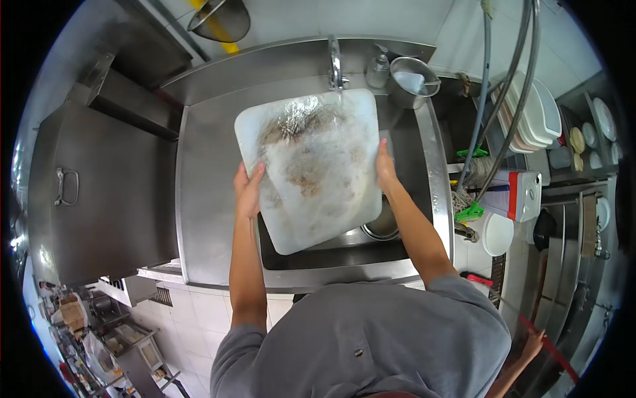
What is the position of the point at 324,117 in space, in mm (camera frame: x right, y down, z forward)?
(5, -195, 431)

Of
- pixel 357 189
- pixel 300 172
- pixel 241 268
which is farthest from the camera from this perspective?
pixel 357 189

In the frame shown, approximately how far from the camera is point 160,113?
514 millimetres

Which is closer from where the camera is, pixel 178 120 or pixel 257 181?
pixel 257 181

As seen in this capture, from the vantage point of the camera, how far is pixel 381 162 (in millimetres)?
500

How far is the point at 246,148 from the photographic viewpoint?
1.307 feet

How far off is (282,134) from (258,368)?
426mm

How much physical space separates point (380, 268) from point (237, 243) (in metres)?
0.388

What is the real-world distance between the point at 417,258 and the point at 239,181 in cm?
42.6

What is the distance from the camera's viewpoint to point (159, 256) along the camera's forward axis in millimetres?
578

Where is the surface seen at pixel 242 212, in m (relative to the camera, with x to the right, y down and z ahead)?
(-0.176, 0.019, 0.427)

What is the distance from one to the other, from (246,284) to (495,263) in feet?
6.314

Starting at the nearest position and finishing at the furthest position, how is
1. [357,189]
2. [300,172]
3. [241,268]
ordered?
1. [241,268]
2. [300,172]
3. [357,189]

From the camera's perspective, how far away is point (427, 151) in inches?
21.57

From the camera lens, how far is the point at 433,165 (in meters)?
0.544

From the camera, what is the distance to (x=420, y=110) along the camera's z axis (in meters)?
0.551

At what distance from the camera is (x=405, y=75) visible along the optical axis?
493 millimetres

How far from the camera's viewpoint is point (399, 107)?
23.44 inches

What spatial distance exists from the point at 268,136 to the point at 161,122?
1.701ft

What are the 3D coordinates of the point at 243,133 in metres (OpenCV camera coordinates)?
(-0.162, -0.147, 0.381)

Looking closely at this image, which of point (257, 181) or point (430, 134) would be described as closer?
point (257, 181)

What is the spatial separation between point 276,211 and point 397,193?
297 millimetres
